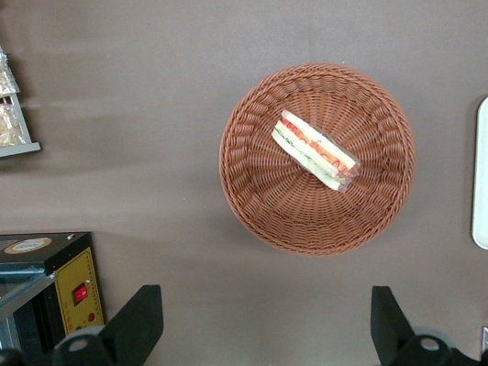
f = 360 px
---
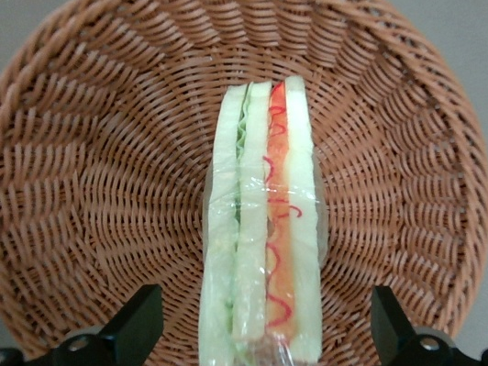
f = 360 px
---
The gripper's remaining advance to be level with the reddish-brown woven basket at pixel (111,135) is 8 cm.
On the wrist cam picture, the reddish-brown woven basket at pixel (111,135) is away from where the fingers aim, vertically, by 7 cm up.
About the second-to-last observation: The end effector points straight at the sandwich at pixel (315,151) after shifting 4 cm to the right and 3 cm up.
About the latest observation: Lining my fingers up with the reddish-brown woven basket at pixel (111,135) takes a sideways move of 11 cm to the left.
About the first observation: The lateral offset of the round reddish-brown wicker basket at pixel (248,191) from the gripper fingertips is 6 cm to the left.
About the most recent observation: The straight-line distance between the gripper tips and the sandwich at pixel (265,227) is 3 cm.
